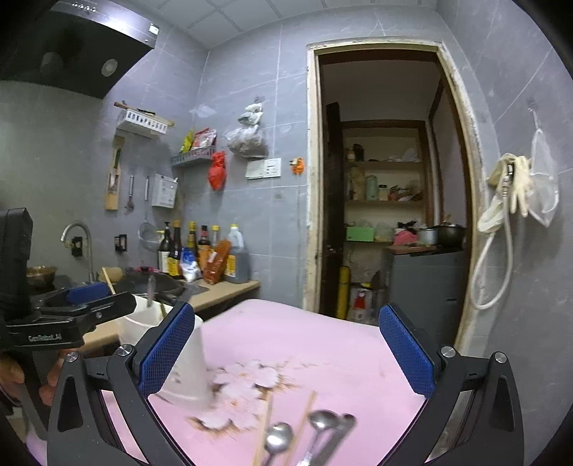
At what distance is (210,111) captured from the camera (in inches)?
42.91

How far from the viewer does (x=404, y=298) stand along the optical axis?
104.8 cm

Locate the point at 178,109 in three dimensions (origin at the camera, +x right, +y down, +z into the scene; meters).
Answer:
(-0.628, -0.773, 1.037)

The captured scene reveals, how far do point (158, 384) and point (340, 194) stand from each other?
5.927 ft

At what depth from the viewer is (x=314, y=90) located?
33.65 inches

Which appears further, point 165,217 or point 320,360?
point 165,217

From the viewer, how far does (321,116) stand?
89.3 centimetres

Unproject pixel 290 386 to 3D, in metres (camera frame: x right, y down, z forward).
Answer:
(0.010, 0.230, 0.289)

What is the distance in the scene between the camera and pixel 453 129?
1027 mm

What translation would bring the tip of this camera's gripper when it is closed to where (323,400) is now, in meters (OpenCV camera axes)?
(0.055, 0.195, 0.122)

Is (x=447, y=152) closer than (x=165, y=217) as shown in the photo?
No

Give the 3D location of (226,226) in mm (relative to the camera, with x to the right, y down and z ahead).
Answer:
(-280, -63, 1043)

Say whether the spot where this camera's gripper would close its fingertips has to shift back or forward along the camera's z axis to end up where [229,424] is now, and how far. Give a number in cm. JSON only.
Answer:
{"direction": "forward", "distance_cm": 6.7}

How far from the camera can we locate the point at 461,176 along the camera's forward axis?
3.388 ft

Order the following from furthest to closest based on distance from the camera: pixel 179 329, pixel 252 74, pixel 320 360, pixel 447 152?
pixel 447 152
pixel 252 74
pixel 320 360
pixel 179 329

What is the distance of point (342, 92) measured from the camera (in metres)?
1.649

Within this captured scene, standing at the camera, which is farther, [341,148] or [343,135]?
[343,135]

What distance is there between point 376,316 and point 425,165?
1419 millimetres

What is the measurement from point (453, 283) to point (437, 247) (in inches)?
9.37

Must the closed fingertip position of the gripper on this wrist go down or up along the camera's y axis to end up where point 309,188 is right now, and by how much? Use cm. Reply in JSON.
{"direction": "up", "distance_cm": 24.4}

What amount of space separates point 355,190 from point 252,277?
4.855ft

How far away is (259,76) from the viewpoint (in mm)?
955

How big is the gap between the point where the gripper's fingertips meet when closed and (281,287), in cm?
83.2

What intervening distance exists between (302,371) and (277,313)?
0.251 m

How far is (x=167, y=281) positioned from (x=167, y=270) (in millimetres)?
255

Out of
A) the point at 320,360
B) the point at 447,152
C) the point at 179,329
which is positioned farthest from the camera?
the point at 447,152

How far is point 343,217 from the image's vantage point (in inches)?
71.12
